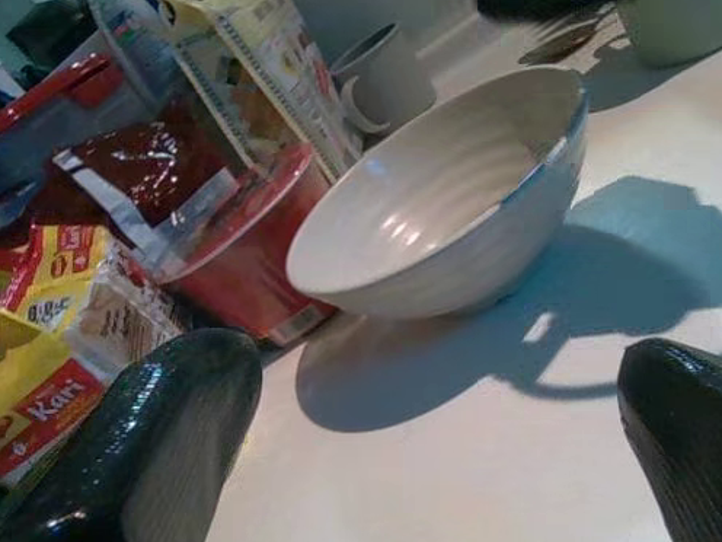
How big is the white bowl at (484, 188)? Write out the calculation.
True size ≈ 12.8 cm
Endpoints: (329, 302), (586, 115)
Size in the image = √((586 - 329)² + (302 - 115)²) = 318 px
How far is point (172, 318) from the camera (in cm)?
35.7
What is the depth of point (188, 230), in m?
0.413
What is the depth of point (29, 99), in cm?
45.1
